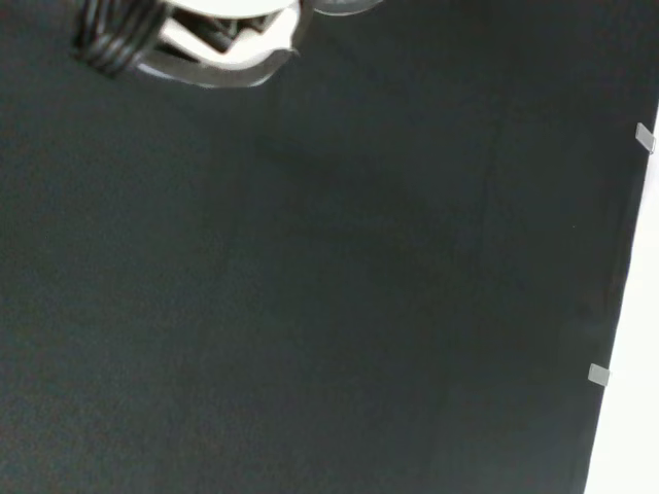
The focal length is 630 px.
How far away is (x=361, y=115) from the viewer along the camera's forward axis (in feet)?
1.367

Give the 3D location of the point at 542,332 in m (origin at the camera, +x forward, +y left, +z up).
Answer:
(0.583, -0.193, -0.078)

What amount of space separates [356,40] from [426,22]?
0.072 m

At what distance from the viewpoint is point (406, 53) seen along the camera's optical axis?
0.439 meters

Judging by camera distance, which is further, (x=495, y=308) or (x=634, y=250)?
(x=634, y=250)

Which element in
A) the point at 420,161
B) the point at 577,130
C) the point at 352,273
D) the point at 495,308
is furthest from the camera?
the point at 577,130

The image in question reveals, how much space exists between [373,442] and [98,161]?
0.876ft

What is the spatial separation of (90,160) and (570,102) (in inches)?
17.75

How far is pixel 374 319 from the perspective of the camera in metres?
0.437

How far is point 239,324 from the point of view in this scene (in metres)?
0.364

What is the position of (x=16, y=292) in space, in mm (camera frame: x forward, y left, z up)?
(285, 141, -20)

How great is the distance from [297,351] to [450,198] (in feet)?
0.581

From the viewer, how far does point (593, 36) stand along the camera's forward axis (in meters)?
0.607

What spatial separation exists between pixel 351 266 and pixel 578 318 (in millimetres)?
312

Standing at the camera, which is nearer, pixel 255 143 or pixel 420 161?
pixel 255 143

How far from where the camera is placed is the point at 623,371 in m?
0.642

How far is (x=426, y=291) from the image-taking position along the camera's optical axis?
0.472 metres

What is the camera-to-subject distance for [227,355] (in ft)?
1.181

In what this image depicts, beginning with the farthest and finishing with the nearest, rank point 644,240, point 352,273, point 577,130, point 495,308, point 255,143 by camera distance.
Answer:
1. point 644,240
2. point 577,130
3. point 495,308
4. point 352,273
5. point 255,143

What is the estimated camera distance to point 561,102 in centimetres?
57.7

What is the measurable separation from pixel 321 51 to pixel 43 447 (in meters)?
0.267

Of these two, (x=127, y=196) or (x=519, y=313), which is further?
(x=519, y=313)

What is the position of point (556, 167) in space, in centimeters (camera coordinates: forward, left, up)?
(57.9, -20.5, 7.4)
